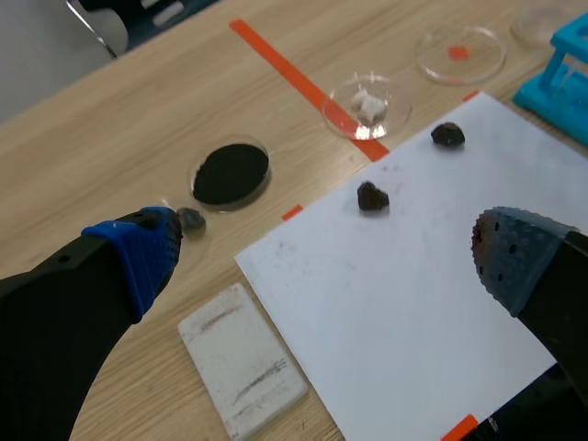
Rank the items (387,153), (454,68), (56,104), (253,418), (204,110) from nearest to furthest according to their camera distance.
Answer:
(253,418), (387,153), (454,68), (204,110), (56,104)

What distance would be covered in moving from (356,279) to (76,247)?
0.783 feet

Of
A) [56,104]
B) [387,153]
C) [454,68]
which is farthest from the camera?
[56,104]

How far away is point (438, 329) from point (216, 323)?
171 millimetres

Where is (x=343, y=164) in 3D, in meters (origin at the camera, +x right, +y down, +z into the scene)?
(0.045, -0.060, 0.352)

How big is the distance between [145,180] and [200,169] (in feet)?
0.214

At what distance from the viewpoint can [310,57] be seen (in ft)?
1.442

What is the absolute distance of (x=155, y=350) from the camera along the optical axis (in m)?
0.297

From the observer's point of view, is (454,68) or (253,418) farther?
(454,68)

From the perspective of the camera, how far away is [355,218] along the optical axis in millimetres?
321

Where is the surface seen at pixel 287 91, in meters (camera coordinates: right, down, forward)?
(-0.012, -0.158, 0.419)

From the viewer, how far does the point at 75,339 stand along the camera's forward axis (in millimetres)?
72

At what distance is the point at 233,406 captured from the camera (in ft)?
0.846

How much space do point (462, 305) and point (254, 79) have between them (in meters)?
0.343

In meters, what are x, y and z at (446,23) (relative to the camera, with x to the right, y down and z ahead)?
(0.176, -0.241, 0.423)

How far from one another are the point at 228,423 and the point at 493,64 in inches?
16.54

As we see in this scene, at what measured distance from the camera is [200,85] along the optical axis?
0.454 meters

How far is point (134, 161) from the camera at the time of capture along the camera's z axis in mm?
411

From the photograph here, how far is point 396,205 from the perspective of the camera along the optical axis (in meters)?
0.320

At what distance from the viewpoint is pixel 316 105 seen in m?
0.399

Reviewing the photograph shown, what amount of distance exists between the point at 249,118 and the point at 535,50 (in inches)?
12.31

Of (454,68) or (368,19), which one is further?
(368,19)
